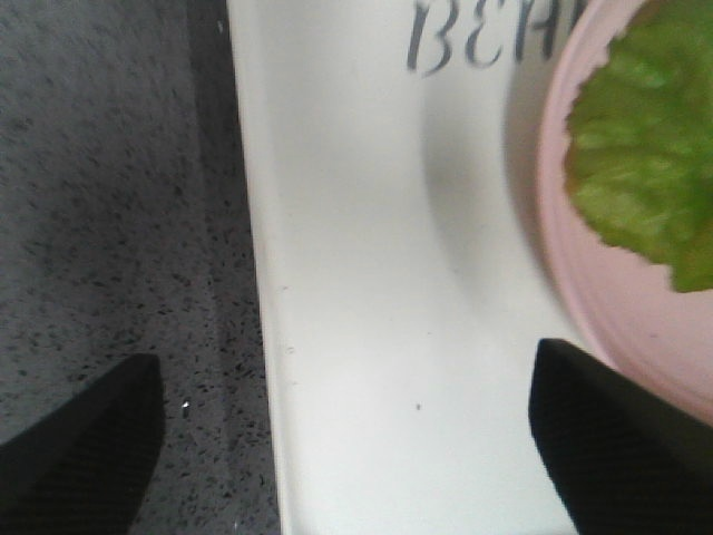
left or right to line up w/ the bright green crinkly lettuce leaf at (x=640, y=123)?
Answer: Going by the photo, right.
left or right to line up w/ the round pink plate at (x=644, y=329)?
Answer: Going by the photo, right.
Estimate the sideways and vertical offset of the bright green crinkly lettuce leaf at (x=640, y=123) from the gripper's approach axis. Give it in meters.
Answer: The sideways and vertical offset from the gripper's axis to the bright green crinkly lettuce leaf at (x=640, y=123) is 0.103 m to the right and 0.041 m up.
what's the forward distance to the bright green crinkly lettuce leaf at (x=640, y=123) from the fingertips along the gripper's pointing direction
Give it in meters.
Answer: The bright green crinkly lettuce leaf at (x=640, y=123): 0.090 m.
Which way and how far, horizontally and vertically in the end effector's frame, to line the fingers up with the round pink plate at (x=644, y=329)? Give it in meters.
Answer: To center the round pink plate at (x=644, y=329) on the tool axis, the gripper moves 0.107 m to the right and 0.028 m down.
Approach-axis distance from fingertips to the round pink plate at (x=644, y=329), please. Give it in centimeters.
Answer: 6.7 cm more.
